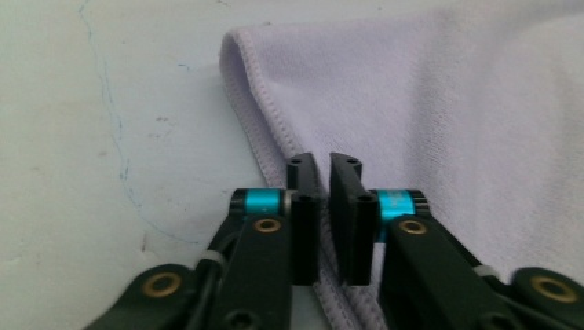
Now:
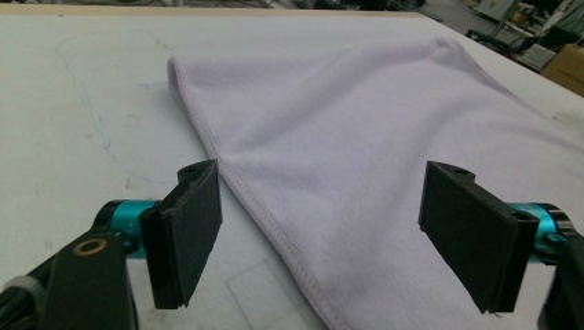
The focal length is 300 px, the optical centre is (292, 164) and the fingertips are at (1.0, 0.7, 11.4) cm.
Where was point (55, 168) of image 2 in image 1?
[51, 212]
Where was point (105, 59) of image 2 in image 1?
[139, 24]
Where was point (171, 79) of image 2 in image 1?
[232, 65]
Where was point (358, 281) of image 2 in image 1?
out of view
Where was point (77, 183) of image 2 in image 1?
[76, 240]
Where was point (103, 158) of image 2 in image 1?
[117, 195]
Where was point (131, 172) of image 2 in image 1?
[151, 222]
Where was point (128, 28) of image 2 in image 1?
out of view
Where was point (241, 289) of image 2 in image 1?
out of view
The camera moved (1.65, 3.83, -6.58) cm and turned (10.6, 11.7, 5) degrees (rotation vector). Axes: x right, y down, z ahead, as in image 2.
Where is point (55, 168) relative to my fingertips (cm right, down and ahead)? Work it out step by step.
Same point in image 1: (51, 212)
Lens distortion: small
Without the rotation = (51, 212) rotated by (-10.6, -11.7, -5) degrees = (-84, 321)
Parallax in y = 321 - 168 = 153 px
Pixels from centre = 321 - 164 = 157 px
Depth = (focal length * move down - pixels from centre * move ahead) / parallax = (300 * 3.83 - 157 * (-6.58)) / 153 = (1149 - (-1033.06)) / 153 = 2182.06 / 153 = 14.3 cm
Right of the camera = (x - centre x) * depth / focal length = (55 - 292) * 14.3 / 300 = -11.3 cm
Down from the camera = (y - centre y) * depth / focal length = (168 - 164) * 14.3 / 300 = 0.2 cm
From the fingertips = (right, down, depth) - fingertips = (-11.3, 0.2, 14.3) - (1.0, 0.7, 11.4) = (-12.3, -0.5, 2.9) cm
Between the fingers? no
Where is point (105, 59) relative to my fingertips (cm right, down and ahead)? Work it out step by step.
Same point in image 1: (139, 24)
Lens distortion: small
Without the rotation = (139, 24) rotated by (-10.6, -11.7, -5) degrees = (55, 90)
Parallax in x = 55 - 105 = -50 px
Pixels from centre = 55 - 292 = -237 px
Depth = (focal length * move right - pixels from centre * move ahead) / parallax = (300 * 1.65 - (-237) * (-6.58)) / (-50) = (495 - 1559.46) / (-50) = -1064.46 / (-50) = 21.3 cm
Right of the camera ~ -13.5 cm
Down from the camera ~ -7.5 cm
From the fingertips = (right, down, depth) - fingertips = (-13.5, -7.5, 21.3) - (1.0, 0.7, 11.4) = (-14.5, -8.2, 9.9) cm
Between the fingers? no
